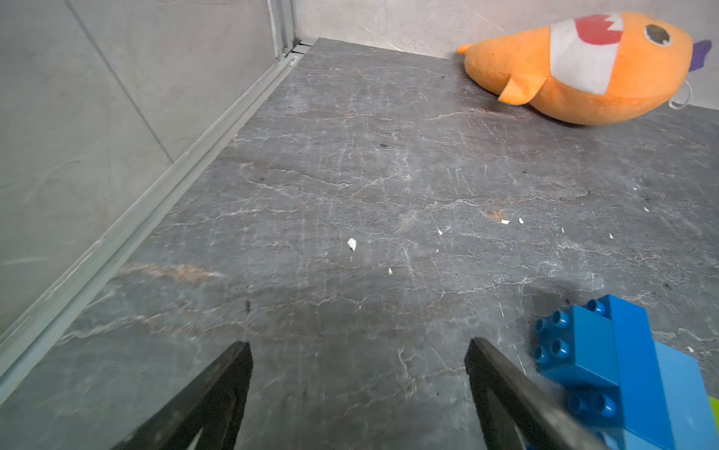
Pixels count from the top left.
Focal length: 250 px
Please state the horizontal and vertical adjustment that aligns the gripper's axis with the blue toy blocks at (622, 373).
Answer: Jog 13 cm right and 3 cm down.
